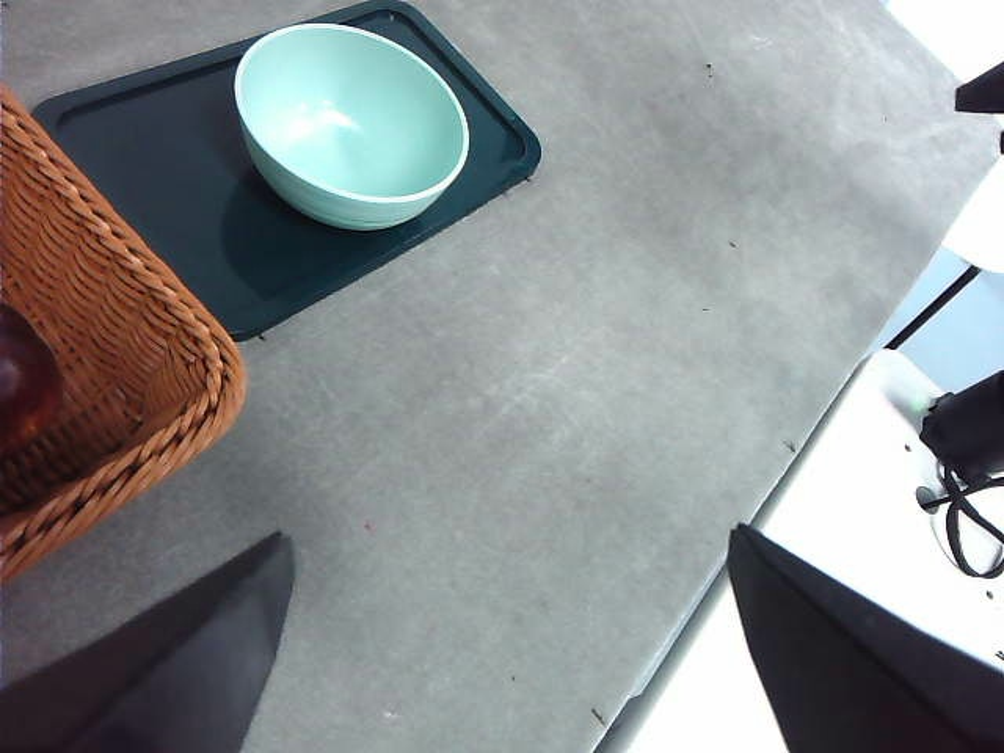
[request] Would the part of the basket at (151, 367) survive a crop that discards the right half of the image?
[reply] Yes
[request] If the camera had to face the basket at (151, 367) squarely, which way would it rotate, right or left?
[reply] Left
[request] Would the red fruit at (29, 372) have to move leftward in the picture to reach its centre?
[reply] No
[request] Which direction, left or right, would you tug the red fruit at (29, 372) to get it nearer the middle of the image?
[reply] Right
